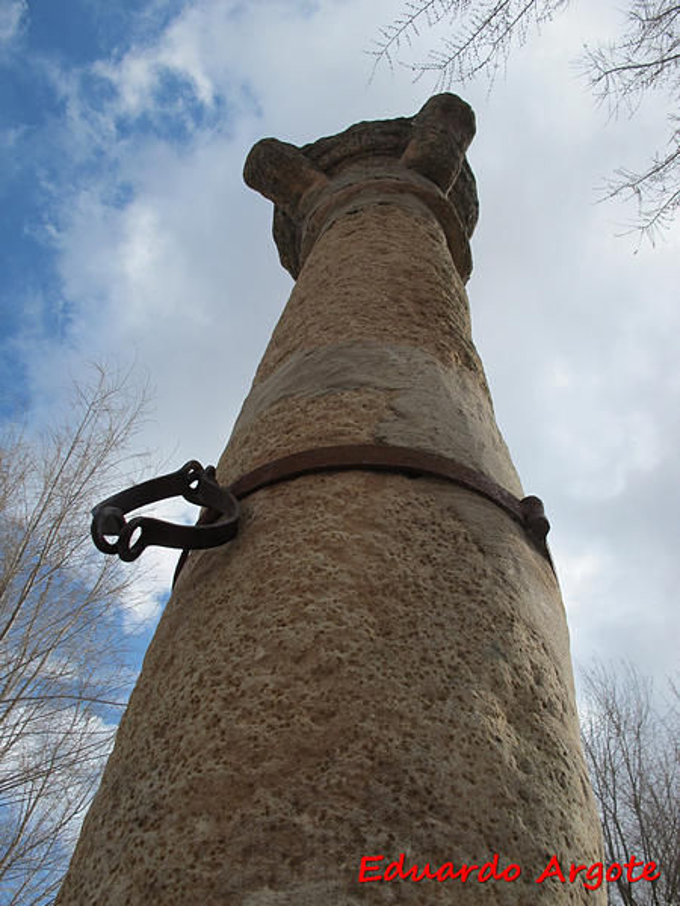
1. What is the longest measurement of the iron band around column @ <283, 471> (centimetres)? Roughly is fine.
I'd put the iron band around column @ <283, 471> at 48 cm.
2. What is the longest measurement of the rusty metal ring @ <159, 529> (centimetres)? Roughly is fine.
I'd put the rusty metal ring @ <159, 529> at 15 cm.
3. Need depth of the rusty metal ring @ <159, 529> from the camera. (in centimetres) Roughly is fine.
Around 82 cm.
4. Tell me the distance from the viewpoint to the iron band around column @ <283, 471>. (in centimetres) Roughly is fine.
Looks like 89 cm.
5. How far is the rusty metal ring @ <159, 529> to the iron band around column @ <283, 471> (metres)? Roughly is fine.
It comes to 0.15 m.
